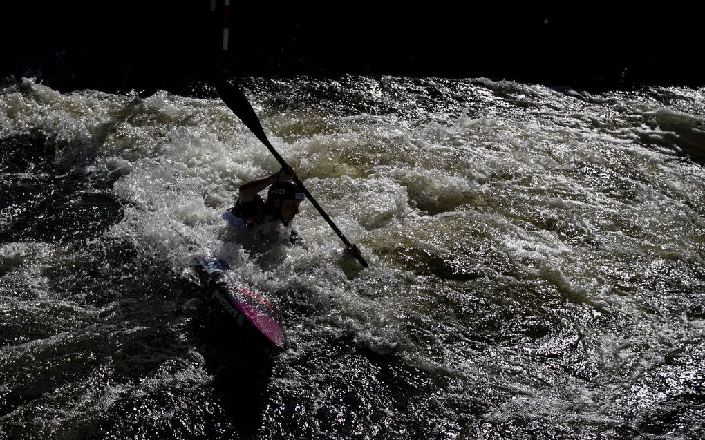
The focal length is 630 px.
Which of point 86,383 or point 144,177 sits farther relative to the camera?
point 144,177

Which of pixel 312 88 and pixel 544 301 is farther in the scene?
pixel 312 88

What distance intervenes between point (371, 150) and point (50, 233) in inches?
148

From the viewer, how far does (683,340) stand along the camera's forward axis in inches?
208

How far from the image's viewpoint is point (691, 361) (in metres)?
5.10

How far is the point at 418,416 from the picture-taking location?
14.3 ft

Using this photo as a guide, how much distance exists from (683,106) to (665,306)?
567 centimetres

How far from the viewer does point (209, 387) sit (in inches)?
174

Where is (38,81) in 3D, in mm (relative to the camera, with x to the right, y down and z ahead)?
(-4419, -1945, 8867)

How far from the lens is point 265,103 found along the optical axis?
891cm

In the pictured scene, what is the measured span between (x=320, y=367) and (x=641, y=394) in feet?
7.94

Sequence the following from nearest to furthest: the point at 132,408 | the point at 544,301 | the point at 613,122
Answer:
the point at 132,408
the point at 544,301
the point at 613,122

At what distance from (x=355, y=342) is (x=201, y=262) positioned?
5.01ft

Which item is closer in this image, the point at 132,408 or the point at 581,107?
the point at 132,408

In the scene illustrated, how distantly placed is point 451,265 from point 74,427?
136 inches

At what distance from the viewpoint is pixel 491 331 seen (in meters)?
5.21

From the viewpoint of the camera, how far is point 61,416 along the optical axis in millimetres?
4062

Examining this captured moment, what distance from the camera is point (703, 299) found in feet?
19.1

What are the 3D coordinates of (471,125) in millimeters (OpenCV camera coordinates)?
(1628, -1300, 8656)

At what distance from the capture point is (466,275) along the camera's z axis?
583cm

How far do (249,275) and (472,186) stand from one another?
298 cm

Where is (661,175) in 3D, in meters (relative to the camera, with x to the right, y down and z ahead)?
(3.86, -0.55, 7.88)

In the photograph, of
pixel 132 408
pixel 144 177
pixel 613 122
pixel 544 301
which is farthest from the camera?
pixel 613 122
